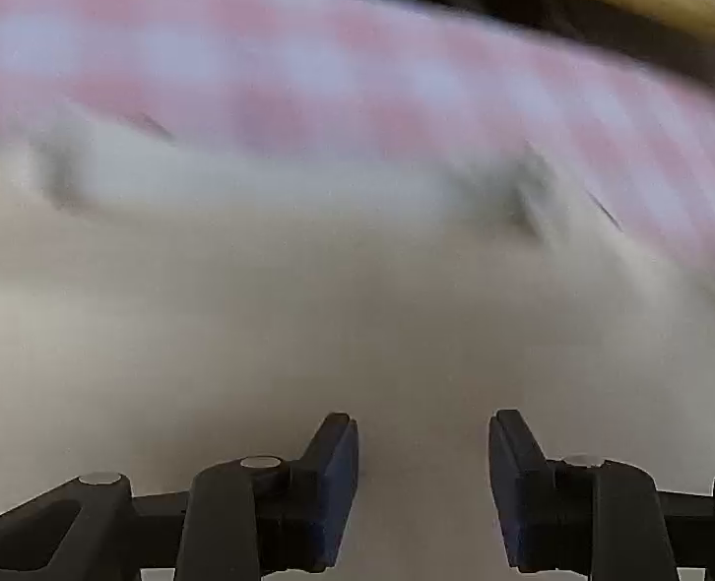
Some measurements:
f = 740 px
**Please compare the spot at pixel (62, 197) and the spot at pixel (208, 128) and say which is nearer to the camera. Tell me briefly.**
The spot at pixel (62, 197) is closer.

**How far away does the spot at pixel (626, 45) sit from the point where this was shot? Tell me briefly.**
It's 39.7 cm away.

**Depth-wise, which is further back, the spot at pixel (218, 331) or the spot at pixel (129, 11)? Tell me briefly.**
The spot at pixel (129, 11), I'd say.

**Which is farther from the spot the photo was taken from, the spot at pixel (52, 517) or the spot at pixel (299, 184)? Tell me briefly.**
The spot at pixel (299, 184), by depth.

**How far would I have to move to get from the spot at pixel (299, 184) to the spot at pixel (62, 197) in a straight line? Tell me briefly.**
roughly 7.0 cm

